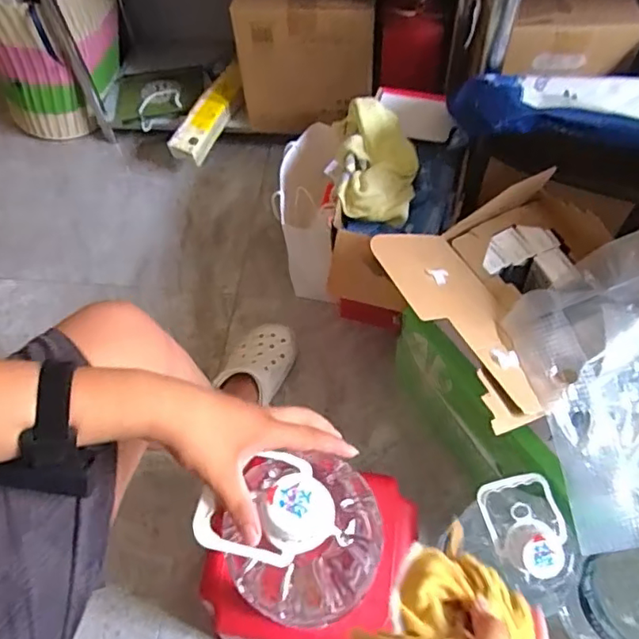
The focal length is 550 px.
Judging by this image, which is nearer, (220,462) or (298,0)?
(220,462)

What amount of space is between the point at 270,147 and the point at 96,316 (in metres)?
0.956

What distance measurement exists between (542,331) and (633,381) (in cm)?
10.4

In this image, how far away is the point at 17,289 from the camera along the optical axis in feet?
3.928

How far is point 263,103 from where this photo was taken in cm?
126.8

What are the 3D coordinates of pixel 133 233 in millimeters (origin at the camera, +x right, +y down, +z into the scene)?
(-437, -201, 1294)

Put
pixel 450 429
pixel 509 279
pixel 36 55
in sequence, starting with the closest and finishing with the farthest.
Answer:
pixel 509 279 → pixel 450 429 → pixel 36 55

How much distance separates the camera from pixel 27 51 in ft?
4.003

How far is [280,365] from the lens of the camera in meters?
1.036

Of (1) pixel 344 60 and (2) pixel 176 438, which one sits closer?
(2) pixel 176 438

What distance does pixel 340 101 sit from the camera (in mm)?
1247

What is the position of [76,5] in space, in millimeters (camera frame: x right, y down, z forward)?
(-522, -675, 1181)

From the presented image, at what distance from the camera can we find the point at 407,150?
103.0cm

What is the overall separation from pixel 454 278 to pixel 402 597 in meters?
0.401

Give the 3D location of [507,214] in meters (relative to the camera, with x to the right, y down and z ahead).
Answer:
(0.264, -0.146, 0.774)

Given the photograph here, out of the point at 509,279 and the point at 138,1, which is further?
the point at 138,1

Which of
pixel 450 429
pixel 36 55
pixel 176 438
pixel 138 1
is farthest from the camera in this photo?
pixel 138 1

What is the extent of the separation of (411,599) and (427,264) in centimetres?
39.9

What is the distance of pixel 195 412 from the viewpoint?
1.346ft

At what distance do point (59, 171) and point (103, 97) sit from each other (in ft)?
0.716

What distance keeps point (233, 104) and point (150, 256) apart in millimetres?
441

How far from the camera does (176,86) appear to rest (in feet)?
4.702

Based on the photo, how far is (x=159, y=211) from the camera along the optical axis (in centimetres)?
131.6
